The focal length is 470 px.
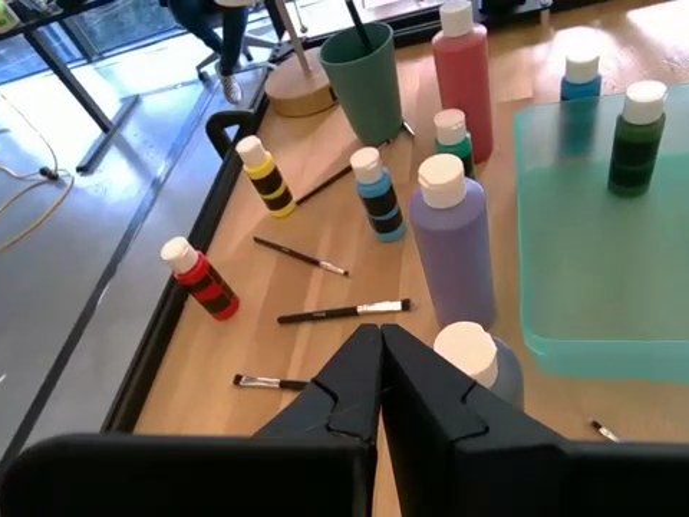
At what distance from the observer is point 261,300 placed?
1.577 ft

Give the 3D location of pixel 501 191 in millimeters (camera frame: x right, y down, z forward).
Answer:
(160, -68, 478)

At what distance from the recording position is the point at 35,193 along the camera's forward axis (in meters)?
2.696

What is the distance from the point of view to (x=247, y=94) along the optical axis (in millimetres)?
2663

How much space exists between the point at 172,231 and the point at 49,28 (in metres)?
2.785

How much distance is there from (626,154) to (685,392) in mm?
195

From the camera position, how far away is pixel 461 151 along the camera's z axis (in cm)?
42.8

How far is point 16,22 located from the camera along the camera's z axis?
2013 millimetres

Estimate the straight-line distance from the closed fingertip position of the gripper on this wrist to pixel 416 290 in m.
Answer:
0.327

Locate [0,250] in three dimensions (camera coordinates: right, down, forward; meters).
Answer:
(-1.837, -0.042, 2.411)

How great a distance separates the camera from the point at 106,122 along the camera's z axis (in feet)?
9.370

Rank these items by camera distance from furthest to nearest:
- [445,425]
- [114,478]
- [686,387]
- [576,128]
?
[576,128] → [686,387] → [445,425] → [114,478]

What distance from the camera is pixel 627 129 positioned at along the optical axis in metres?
0.378

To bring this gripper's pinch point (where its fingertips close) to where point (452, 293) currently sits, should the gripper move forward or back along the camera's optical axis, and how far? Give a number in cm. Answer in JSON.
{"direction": "forward", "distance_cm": 23.1}

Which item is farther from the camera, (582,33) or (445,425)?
(582,33)

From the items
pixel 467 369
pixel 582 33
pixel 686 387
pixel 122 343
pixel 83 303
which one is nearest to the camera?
pixel 467 369

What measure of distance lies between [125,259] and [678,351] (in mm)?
2119

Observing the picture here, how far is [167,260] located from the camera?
0.413m

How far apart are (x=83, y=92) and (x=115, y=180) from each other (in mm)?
627

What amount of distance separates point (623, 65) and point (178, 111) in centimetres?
273.1

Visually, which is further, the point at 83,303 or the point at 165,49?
the point at 165,49

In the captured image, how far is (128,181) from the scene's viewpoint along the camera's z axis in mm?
2476

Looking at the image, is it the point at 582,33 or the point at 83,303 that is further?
the point at 83,303

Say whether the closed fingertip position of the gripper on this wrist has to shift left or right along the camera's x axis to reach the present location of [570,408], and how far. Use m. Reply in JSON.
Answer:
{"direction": "right", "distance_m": 0.152}

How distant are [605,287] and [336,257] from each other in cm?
24.6

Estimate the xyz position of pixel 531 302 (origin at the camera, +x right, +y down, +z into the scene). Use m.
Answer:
(0.155, 0.037, 0.388)

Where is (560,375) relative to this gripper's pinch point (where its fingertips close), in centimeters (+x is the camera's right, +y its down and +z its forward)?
(15.1, 6.6, 23.3)
